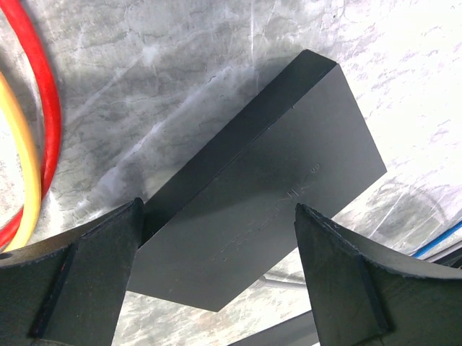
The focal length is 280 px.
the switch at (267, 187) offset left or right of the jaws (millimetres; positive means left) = -25
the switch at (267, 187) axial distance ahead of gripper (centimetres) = 0.8
